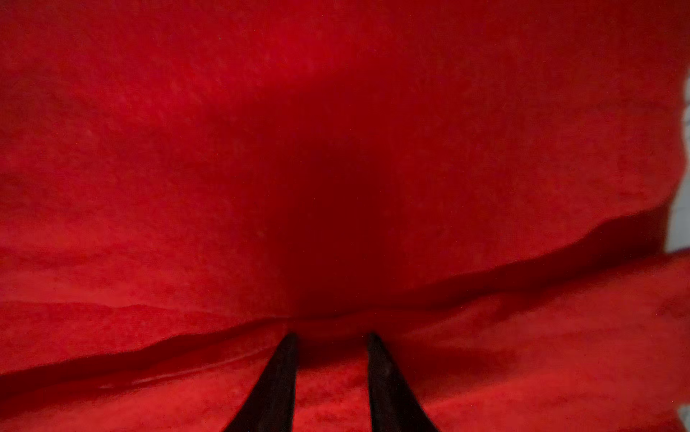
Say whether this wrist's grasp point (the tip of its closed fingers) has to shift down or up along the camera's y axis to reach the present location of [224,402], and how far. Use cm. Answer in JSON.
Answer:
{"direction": "down", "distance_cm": 2.0}

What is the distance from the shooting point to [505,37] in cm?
6.6

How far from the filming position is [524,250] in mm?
79

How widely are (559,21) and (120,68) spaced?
120mm

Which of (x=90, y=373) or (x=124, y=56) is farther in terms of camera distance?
(x=90, y=373)

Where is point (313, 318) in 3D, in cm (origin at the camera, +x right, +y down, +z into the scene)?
(-0.7, 3.7, 8.9)

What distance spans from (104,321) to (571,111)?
0.569 feet

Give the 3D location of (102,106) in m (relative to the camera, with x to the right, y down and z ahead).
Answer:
(-0.064, -0.027, 0.068)

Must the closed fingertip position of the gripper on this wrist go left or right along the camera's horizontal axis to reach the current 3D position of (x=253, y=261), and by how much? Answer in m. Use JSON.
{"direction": "left", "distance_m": 0.026}

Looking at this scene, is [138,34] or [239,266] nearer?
[138,34]

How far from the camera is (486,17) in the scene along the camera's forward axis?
6.5 centimetres

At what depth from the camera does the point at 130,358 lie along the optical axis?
96mm

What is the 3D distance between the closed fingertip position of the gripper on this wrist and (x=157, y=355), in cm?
6.8

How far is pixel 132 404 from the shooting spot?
0.09 meters

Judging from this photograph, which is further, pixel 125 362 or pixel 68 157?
pixel 125 362

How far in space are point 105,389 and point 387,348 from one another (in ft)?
0.34

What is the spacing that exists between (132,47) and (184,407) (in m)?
0.12

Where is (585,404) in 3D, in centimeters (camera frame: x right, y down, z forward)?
(9.8, 7.0, 9.3)

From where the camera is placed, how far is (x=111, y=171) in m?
0.07

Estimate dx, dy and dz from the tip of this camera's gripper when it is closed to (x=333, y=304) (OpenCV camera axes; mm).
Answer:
(1, -19, -7)

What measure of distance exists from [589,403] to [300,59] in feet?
0.51

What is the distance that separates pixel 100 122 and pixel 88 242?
36 millimetres

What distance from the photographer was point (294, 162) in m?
0.07

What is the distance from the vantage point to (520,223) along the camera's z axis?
0.256ft

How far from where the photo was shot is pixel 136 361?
9.6cm
